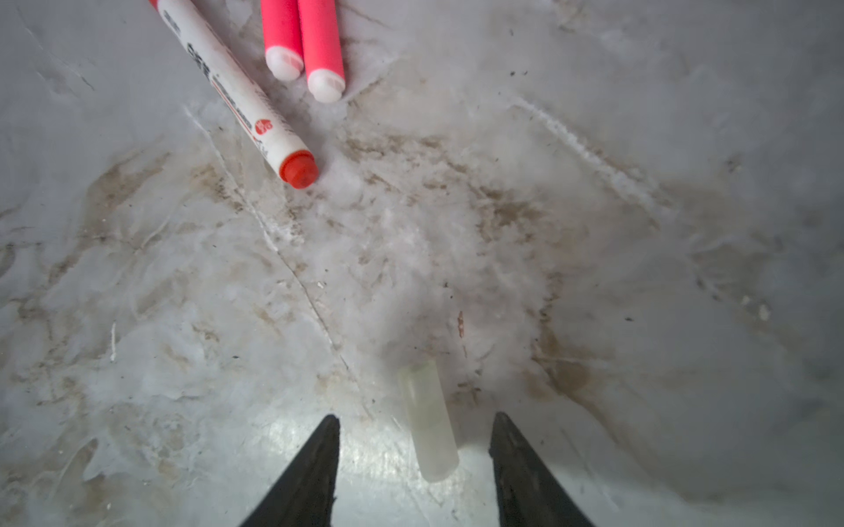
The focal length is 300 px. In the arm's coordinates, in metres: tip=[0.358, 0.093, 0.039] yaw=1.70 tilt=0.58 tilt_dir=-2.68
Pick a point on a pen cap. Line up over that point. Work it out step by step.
Pen cap: at (428, 410)
Where the gripper would land: (429, 403)
Offset right in the picture ≈ -0.001 m
Offset up in the picture ≈ -0.002 m
Picture right, in the arm's axes = (cos(yaw), sin(yaw)) = (cos(1.70), sin(1.70)) = (-0.129, 0.992)
Picture up, in the arm's axes = (-sin(yaw), cos(yaw)) = (-0.992, -0.129)
Move = offset right × picture right + offset up × picture up = -0.001 × (-0.129, 0.992) + (-0.002) × (-0.992, -0.129) = (0.002, -0.001) m
Goal = tip + move = (0.358, 0.093) + (0.002, -0.001) = (0.360, 0.092) m
Distance to move = √(0.002² + (-0.001)²) = 0.002 m
Lined up before the move (within 0.02 m)? 0.002 < 0.02, so yes
